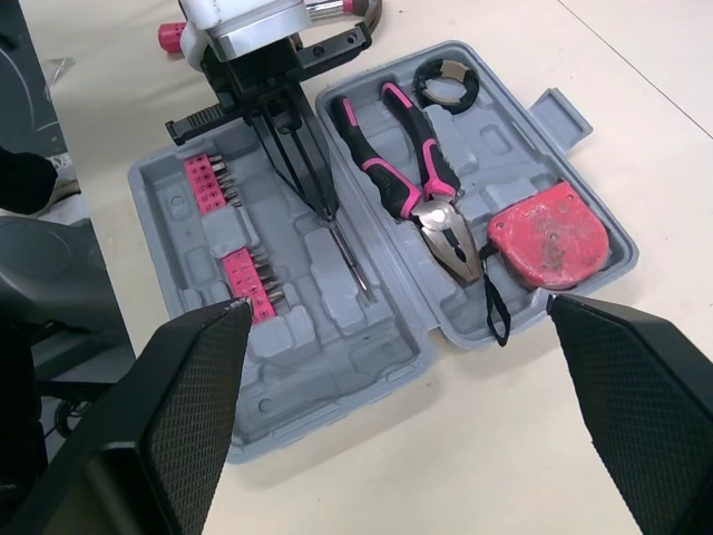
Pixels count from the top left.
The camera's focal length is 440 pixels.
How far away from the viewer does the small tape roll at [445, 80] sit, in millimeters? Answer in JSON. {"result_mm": 313}
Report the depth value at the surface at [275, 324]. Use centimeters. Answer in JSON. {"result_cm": 24.2}
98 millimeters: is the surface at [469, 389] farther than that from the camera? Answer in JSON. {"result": true}
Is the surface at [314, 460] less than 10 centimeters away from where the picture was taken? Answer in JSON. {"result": false}
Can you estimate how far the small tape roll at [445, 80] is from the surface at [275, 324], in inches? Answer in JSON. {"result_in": 8.3}
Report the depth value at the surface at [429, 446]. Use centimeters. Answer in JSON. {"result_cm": 22.2}
